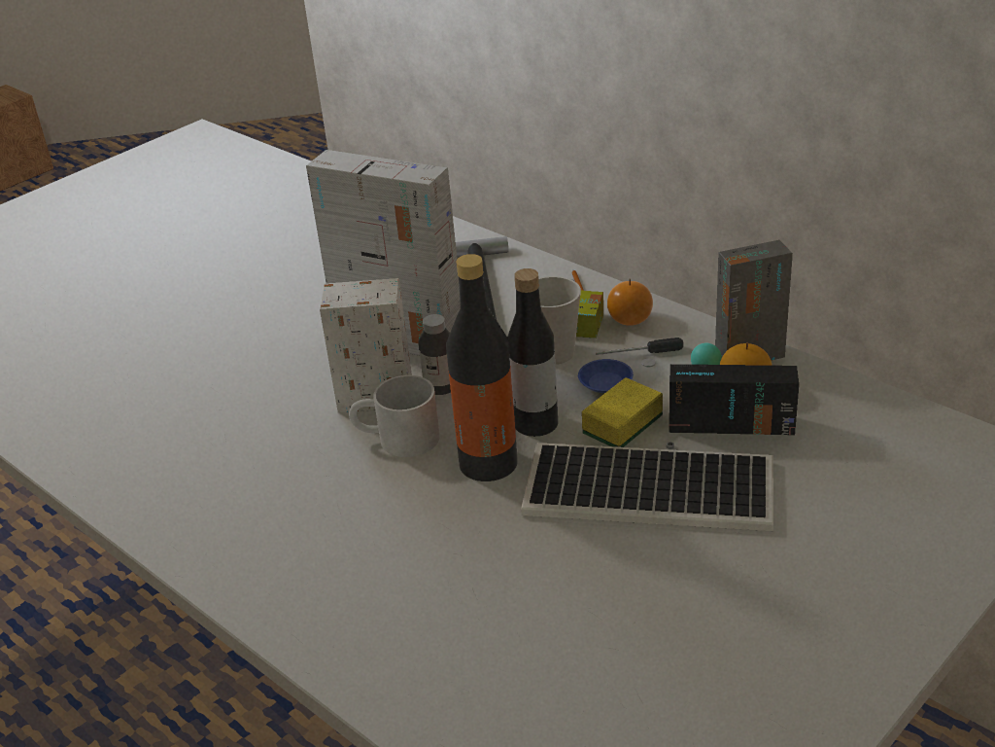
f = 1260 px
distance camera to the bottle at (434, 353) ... 1.72 m
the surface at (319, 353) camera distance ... 1.87 m
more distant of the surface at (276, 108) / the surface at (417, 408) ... the surface at (276, 108)
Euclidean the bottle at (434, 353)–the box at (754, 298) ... 0.44 m
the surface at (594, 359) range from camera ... 1.80 m
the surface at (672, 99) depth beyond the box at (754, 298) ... 0.45 m
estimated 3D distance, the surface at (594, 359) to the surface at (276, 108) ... 3.39 m
